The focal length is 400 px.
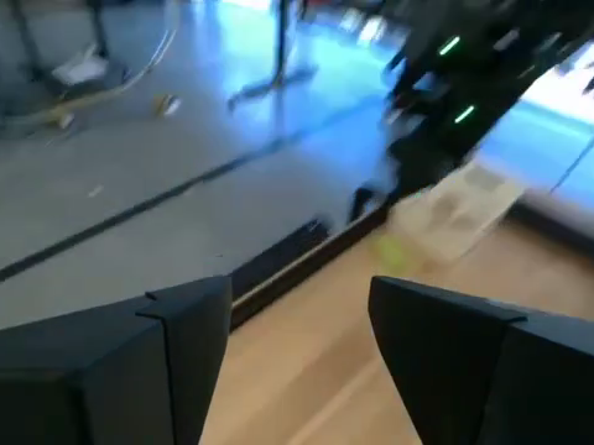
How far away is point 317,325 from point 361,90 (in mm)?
3094

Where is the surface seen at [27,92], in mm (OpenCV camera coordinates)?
(-1980, -961, 2783)

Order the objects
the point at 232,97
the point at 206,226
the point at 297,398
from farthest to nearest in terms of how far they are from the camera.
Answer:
the point at 232,97, the point at 206,226, the point at 297,398

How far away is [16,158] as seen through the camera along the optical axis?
2.261 meters

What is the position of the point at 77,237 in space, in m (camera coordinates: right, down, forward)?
(-1.032, 0.073, 1.798)

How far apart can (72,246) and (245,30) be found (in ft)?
11.159

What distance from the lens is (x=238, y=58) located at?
12.436 feet

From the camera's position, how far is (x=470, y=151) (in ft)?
1.515

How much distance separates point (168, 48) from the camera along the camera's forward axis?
3671mm

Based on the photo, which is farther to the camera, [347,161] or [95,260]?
[347,161]

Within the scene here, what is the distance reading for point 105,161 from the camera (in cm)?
233.7

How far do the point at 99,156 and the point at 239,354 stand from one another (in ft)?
7.360

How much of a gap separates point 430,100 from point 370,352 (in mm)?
319

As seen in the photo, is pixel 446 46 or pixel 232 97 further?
pixel 232 97

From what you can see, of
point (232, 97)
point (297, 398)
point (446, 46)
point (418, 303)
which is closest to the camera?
point (418, 303)

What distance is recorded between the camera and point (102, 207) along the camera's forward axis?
78.50 inches

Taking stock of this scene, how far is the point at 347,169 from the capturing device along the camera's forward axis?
96.69 inches

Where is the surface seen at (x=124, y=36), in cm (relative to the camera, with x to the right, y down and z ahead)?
(-159.4, -171.6, 356.8)

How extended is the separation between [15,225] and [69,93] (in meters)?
1.435

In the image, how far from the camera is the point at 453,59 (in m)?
0.409

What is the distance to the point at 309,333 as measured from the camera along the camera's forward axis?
0.551m

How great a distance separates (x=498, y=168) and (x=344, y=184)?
155.1cm
